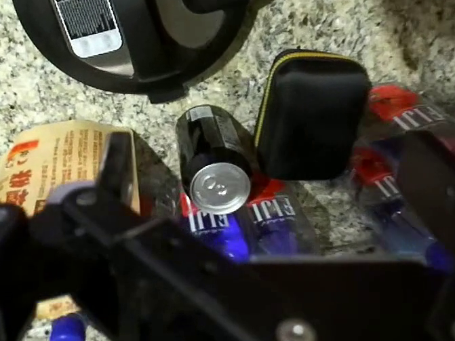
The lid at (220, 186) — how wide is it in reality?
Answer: ~5.5 cm.
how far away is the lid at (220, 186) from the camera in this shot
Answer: ~44.3 cm.
